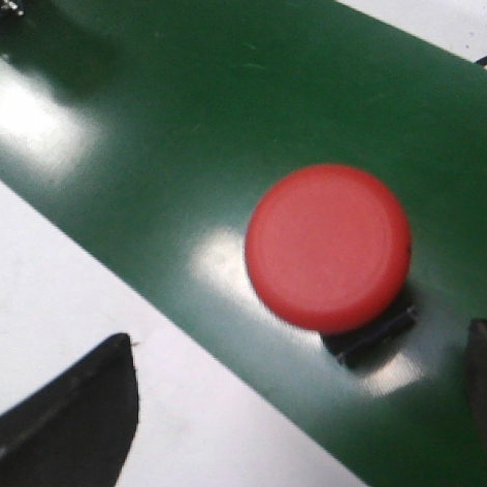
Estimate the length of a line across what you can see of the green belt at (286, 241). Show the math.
Actual size ~ 14.9 cm
Edge pixels: (229, 366), (387, 25)
Size in pixels = sqrt((387 - 229)**2 + (366 - 25)**2) = 376 px
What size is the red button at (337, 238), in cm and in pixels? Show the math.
Actual size ~ 3.8 cm
Edge pixels: (269, 307), (388, 188)
Size in pixels = sqrt((388 - 269)**2 + (307 - 188)**2) = 168 px
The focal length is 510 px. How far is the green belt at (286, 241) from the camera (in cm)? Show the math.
Distance = focal length * actual size / size in pixels = 510 * 14.9 / 376 = 20.2 cm
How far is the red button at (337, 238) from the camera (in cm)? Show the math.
Distance = focal length * actual size / size in pixels = 510 * 3.8 / 168 = 11.5 cm
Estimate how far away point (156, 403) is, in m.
0.253
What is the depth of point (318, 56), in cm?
21.4
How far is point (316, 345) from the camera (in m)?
0.177
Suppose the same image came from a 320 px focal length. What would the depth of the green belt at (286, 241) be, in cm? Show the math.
Distance = focal length * actual size / size in pixels = 320 * 14.9 / 376 = 12.7 cm
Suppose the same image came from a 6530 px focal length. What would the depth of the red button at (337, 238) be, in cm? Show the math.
Distance = focal length * actual size / size in pixels = 6530 * 3.8 / 168 = 147.7 cm
